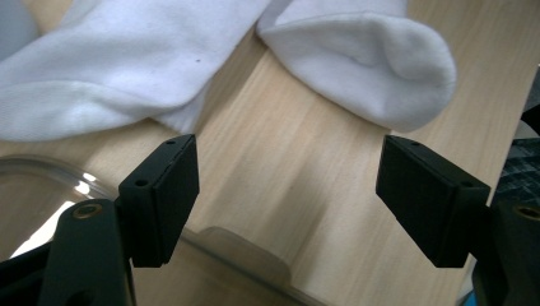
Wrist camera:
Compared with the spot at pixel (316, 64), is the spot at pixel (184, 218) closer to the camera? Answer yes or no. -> yes
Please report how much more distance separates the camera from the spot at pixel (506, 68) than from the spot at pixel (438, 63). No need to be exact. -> Looks like 52 mm.
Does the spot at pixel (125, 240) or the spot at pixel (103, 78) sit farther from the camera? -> The spot at pixel (103, 78) is further away.
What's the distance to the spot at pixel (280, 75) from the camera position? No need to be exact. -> The spot at pixel (280, 75) sits about 143 mm away.
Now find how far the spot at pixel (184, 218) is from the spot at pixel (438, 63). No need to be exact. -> The distance is about 113 mm.
